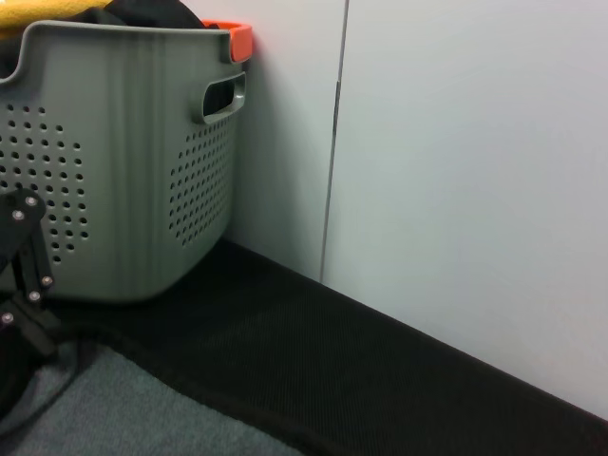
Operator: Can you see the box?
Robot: yes
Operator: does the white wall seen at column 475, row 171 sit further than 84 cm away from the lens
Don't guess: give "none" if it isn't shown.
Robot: no
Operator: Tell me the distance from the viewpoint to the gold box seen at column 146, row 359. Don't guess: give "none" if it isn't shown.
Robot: none
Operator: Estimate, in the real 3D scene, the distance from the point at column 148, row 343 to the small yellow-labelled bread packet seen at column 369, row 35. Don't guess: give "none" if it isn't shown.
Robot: none
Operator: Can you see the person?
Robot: no
